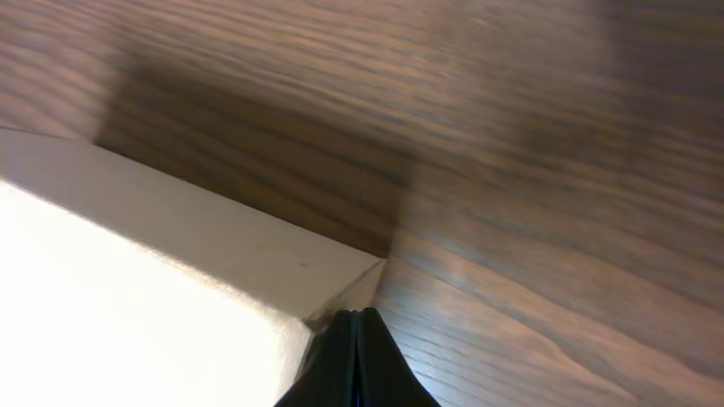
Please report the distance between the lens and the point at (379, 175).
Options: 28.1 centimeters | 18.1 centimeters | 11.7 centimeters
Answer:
18.1 centimeters
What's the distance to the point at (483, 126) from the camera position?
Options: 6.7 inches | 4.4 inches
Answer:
6.7 inches
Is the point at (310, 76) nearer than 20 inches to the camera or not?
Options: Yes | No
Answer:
Yes
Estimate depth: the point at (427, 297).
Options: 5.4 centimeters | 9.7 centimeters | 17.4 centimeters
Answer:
17.4 centimeters
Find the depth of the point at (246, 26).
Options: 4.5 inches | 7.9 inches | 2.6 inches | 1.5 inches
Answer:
7.9 inches
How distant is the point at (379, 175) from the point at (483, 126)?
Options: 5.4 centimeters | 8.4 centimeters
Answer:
5.4 centimeters
